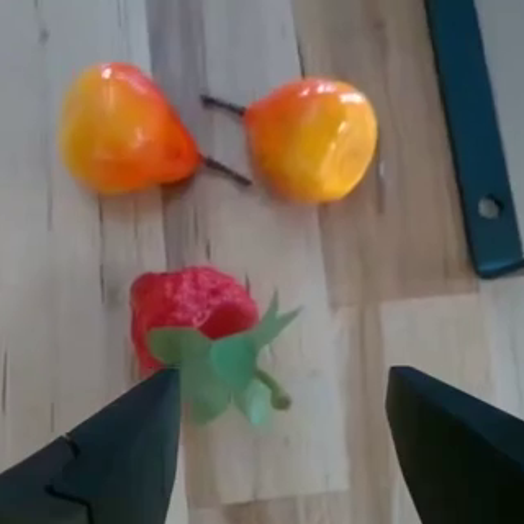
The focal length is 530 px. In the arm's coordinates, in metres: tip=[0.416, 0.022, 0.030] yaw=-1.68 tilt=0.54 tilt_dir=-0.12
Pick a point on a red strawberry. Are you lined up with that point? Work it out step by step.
Red strawberry: pixel (190, 297)
Going straight down, the gripper lands at: (281, 387)
Gap right in the picture ≈ -0.022 m
Gap up in the picture ≈ 0.020 m
Picture right, in the arm's axes = (cos(yaw), sin(yaw)) = (cos(-1.68), sin(-1.68)) = (-0.109, -0.994)
Picture up, in the arm's axes = (-sin(yaw), cos(yaw)) = (0.994, -0.109)
Move = gap right × picture right + gap up × picture up = -0.022 × (-0.109, -0.994) + 0.020 × (0.994, -0.109) = (0.022, 0.020) m
Target = tip + move = (0.416, 0.022) + (0.022, 0.020) = (0.438, 0.042) m
Length of the move = √(0.022² + 0.020²) = 0.030 m
Lined up (within 0.02 m)? 0.030 ≥ 0.02, so no
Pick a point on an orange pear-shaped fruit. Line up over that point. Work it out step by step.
Orange pear-shaped fruit: pixel (125, 140)
Going straight down, the gripper lands at: (281, 387)
Gap right in the picture ≈ -0.039 m
Gap up in the picture ≈ 0.059 m
Picture right, in the arm's axes = (cos(yaw), sin(yaw)) = (cos(-1.68), sin(-1.68)) = (-0.109, -0.994)
Picture up, in the arm's axes = (-sin(yaw), cos(yaw)) = (0.994, -0.109)
Move = gap right × picture right + gap up × picture up = -0.039 × (-0.109, -0.994) + 0.059 × (0.994, -0.109) = (0.063, 0.032) m
Target = tip + move = (0.416, 0.022) + (0.063, 0.032) = (0.479, 0.054) m
Length of the move = √(0.063² + 0.032²) = 0.071 m
Lined up before the move (within 0.02 m)? 0.071 ≥ 0.02, so no
